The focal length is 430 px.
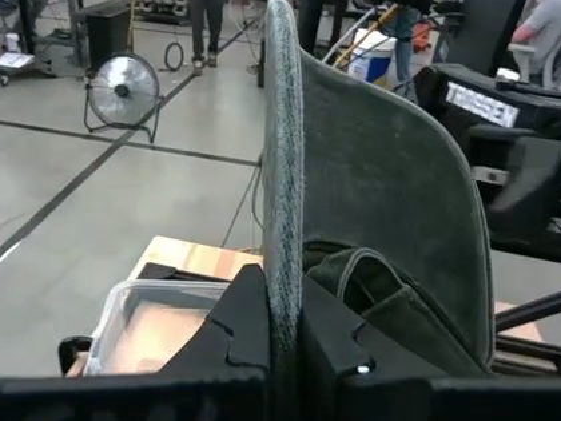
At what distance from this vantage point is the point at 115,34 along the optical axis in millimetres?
3919

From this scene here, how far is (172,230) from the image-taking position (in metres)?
2.272

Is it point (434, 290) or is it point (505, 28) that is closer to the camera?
point (434, 290)

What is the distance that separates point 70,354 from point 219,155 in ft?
8.130

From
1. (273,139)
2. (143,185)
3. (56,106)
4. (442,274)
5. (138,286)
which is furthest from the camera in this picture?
(56,106)

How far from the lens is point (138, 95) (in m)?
3.033

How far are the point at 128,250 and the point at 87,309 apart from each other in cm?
41.1

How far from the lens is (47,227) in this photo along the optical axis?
215.4 cm

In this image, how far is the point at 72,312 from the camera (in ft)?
5.641

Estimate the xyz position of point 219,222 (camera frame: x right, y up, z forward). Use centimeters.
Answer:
(-34.2, -6.7, 238.4)

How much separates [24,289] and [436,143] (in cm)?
203.3

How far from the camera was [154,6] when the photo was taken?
5.108 metres

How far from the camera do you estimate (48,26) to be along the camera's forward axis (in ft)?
14.124

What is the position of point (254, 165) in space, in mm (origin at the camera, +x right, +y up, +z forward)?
(-187, 314, 2996)

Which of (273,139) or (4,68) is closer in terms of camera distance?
(273,139)

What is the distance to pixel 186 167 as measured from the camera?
284.8 cm

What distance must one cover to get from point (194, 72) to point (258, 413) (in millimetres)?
4707
